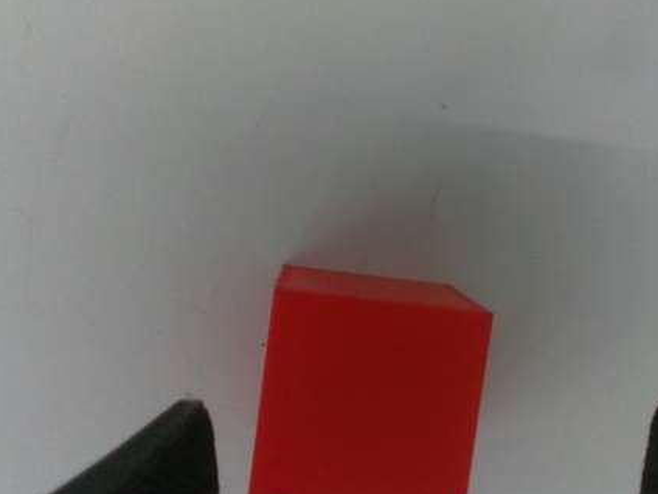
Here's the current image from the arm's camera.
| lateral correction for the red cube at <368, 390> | Left |
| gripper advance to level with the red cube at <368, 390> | 3.0 centimetres |
